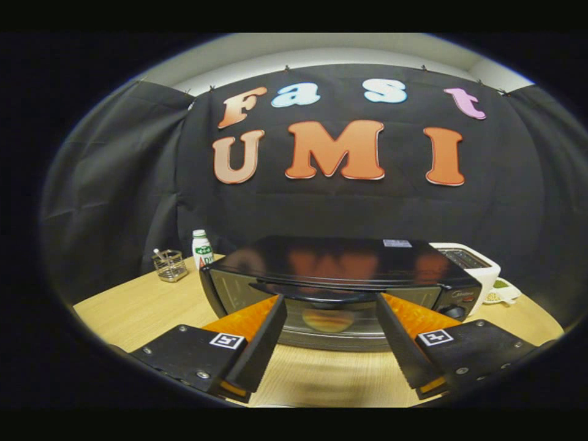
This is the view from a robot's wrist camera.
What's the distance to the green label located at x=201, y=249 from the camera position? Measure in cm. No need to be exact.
56 cm.
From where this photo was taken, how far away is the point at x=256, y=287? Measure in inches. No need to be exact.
9 in.
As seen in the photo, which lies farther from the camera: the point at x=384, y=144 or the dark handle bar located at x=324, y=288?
The point at x=384, y=144.
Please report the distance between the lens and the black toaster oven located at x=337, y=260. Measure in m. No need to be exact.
0.28 m.
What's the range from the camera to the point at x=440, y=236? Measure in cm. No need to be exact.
61 cm.
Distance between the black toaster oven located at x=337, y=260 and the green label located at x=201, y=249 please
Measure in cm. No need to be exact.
44 cm.
